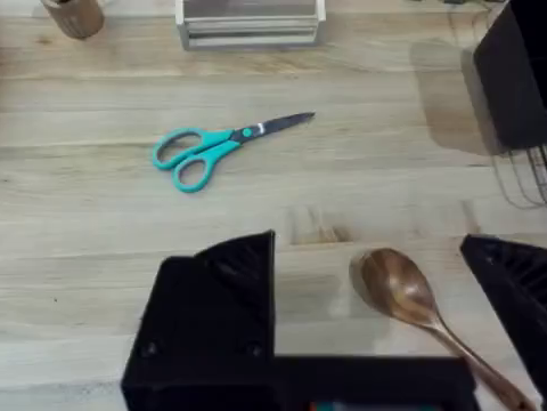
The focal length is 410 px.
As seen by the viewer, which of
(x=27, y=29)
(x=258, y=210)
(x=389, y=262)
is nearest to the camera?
(x=389, y=262)

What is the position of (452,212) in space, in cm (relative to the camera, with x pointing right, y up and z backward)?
(22.6, -0.9, -52.1)

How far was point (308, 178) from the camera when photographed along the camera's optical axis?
522 mm

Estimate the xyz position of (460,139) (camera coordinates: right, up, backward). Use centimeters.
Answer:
(24.7, 8.6, -54.5)

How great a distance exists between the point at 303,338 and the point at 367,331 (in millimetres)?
75

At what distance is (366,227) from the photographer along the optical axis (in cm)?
51.1

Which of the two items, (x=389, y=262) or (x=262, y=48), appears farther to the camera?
(x=262, y=48)

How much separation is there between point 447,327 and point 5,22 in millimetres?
680

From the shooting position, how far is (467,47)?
57.9 cm

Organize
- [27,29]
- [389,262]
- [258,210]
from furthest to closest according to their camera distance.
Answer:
[27,29] > [258,210] > [389,262]

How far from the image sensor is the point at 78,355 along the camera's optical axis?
1.511 feet

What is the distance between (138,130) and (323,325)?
329 millimetres

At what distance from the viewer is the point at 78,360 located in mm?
459

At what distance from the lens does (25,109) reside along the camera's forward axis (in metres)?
0.52

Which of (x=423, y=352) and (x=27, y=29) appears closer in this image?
(x=423, y=352)

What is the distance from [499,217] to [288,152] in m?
0.28

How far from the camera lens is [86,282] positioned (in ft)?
1.57

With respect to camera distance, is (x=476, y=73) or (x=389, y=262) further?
(x=476, y=73)

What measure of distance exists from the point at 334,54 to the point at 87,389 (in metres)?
0.51

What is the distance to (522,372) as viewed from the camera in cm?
48.2

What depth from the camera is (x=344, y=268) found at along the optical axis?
0.50m

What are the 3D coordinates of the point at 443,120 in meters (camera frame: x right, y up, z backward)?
(0.226, 0.113, -0.550)

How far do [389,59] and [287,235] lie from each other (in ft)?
0.92
